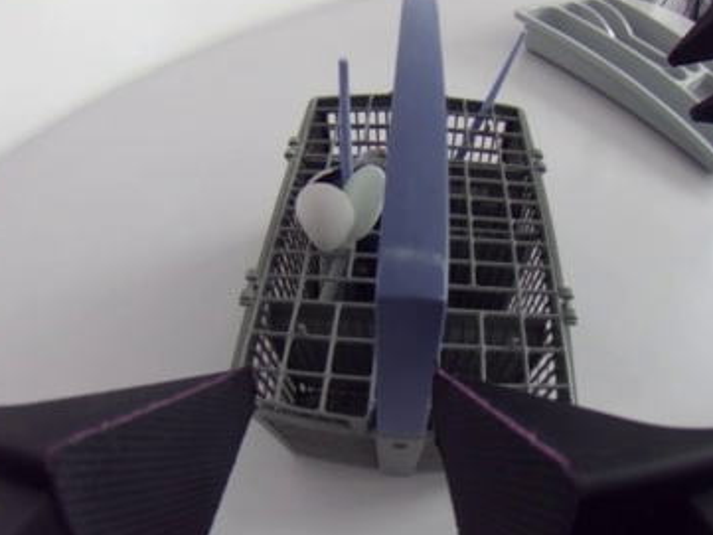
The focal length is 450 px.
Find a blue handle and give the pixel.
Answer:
[415, 218]

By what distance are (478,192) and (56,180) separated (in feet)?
1.63

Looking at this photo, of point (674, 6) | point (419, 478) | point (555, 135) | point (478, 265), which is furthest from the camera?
point (674, 6)

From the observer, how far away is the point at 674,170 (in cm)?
40.9

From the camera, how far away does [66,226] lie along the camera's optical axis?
41.2cm

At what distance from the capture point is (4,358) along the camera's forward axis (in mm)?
323

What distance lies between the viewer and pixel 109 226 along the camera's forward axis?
0.41 meters

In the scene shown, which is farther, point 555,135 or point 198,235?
point 555,135

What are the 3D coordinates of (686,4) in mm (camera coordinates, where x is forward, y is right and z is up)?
(1034, 1140, 912)

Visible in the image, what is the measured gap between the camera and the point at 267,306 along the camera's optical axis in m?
0.21

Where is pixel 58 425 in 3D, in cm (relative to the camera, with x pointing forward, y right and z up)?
(5.2, -4.4, -2.3)

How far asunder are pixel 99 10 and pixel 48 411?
2.126 feet

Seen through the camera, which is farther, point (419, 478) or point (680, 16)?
point (680, 16)

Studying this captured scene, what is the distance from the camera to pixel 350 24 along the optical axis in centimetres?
62.1

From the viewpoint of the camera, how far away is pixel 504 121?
10.76 inches

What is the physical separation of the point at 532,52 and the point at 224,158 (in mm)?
449

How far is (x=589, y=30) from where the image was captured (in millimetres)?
510

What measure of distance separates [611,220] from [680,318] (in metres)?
0.12
